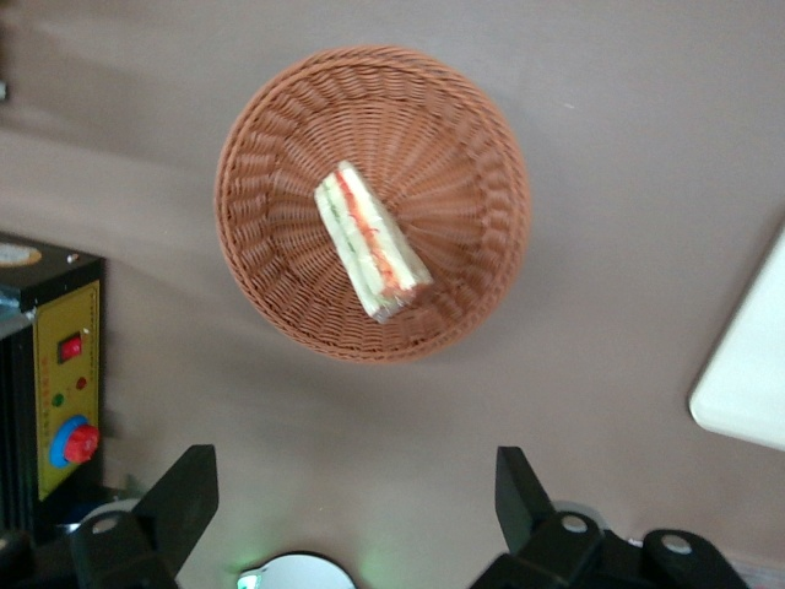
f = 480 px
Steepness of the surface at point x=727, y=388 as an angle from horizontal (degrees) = 1
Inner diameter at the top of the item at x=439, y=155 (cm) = 27.5
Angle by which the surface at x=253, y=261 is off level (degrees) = 61
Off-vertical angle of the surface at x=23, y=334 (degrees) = 5
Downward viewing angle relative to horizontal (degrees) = 71
